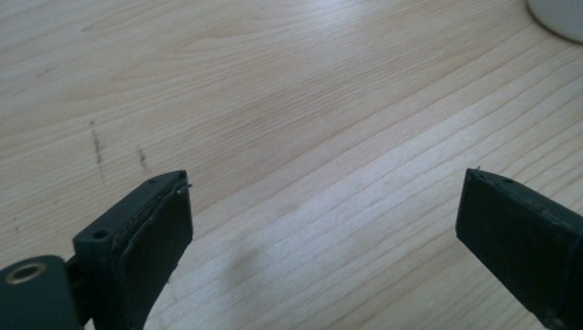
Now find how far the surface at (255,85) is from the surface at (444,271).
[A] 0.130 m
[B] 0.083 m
A
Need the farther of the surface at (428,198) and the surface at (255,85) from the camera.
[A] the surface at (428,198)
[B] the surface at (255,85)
B
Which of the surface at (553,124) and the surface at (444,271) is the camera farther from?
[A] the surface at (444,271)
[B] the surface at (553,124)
B
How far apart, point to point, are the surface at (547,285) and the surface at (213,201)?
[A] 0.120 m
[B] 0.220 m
A
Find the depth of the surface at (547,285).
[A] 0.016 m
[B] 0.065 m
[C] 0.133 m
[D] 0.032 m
B
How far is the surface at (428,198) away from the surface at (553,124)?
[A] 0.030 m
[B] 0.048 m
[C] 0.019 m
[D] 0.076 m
D
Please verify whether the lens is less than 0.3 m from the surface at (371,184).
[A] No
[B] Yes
B
